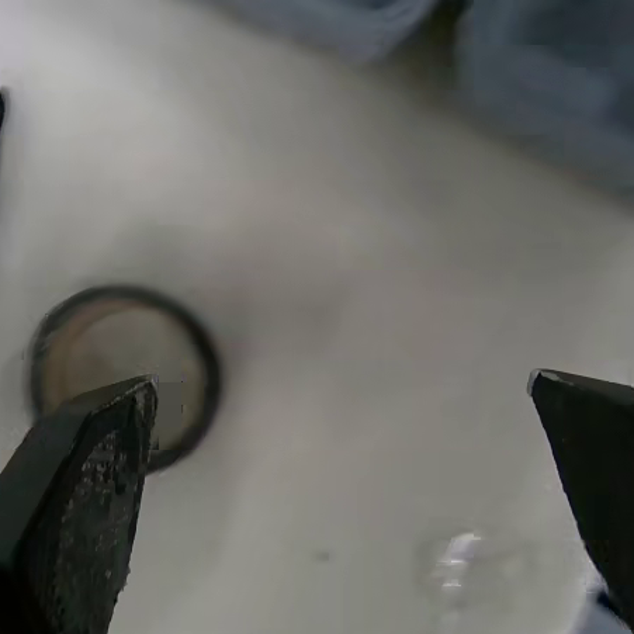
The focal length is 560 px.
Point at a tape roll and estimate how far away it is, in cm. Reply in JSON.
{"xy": [201, 376], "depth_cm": 13.0}
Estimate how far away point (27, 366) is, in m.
0.13
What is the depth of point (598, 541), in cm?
8.3
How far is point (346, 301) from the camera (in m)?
0.13
